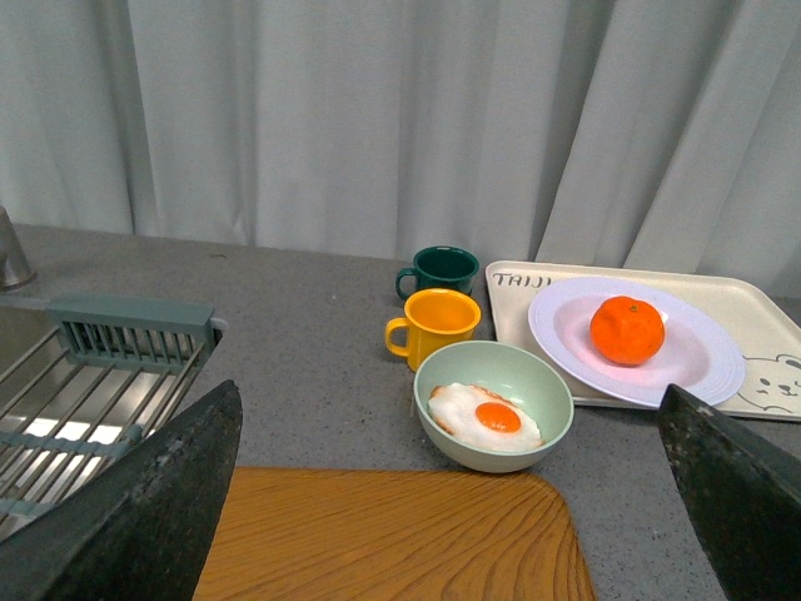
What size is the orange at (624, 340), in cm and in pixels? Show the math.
Real size: about 7.1 cm
Endpoints: (617, 363), (637, 300)
Size in pixels = sqrt((637 - 617)^2 + (363 - 300)^2) = 66 px
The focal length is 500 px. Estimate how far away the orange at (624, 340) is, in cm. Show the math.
Distance = focal length * real size / size in pixels = 500 * 7.1 / 66 = 53.8 cm
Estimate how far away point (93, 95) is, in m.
0.640
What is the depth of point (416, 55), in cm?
58.2
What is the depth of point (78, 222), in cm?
75.5
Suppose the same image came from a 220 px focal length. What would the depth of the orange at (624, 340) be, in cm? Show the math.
Distance = focal length * real size / size in pixels = 220 * 7.1 / 66 = 23.7 cm
